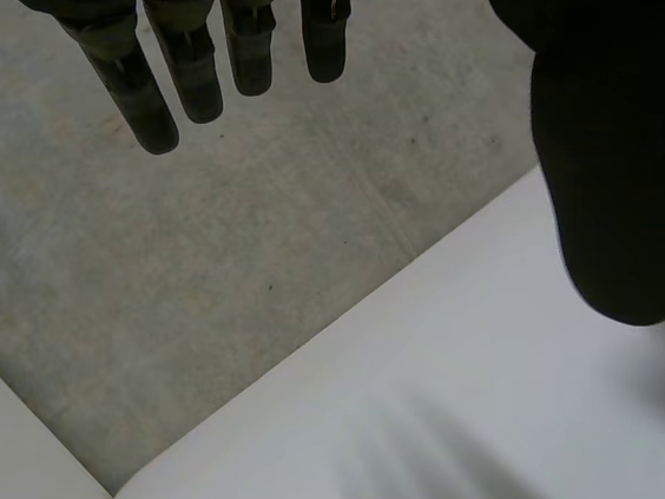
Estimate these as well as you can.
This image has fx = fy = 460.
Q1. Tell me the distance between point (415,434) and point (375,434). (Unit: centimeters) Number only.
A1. 4.2

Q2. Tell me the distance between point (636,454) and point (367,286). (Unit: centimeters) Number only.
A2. 50.7

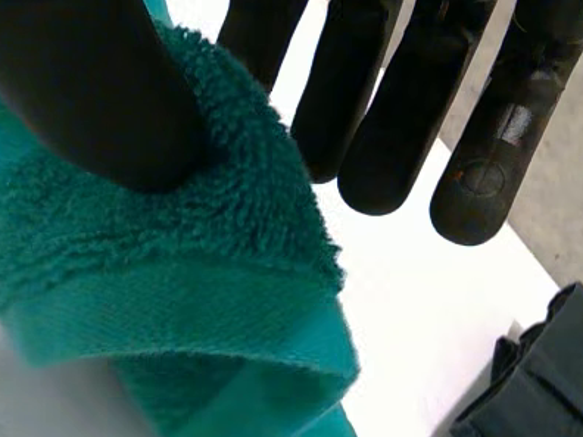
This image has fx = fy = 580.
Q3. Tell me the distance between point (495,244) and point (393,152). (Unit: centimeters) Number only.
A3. 47.1

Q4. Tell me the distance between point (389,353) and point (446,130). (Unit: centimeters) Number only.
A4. 39.4

